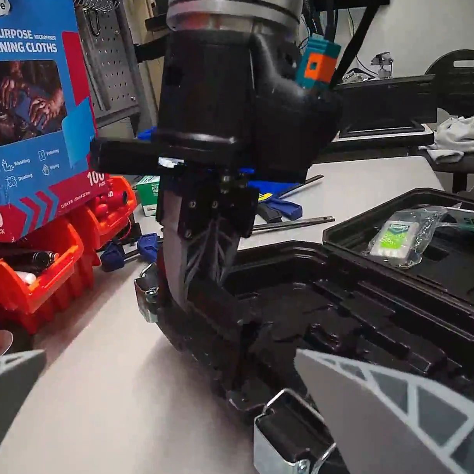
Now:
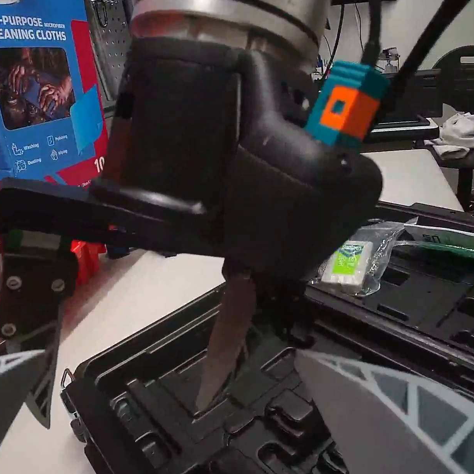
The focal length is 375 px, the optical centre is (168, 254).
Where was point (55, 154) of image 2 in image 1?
[47, 169]
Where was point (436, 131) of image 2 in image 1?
[431, 137]
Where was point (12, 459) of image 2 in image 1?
out of view
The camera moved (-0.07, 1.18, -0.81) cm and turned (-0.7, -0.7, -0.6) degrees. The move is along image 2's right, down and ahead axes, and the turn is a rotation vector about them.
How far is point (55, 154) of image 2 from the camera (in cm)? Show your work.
Match in image 1: (47, 169)
Lens distortion: small
Corrected for the turn = (47, 169) rotated by (0.7, 0.7, 0.6) degrees = (53, 163)
Parallax in y = 163 - 154 = 9 px, too small to triangulate
Depth ~ 39.7 cm
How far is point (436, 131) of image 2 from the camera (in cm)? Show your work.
Match in image 1: (431, 137)
Lens distortion: too large to triangulate
Depth ~ 91.0 cm
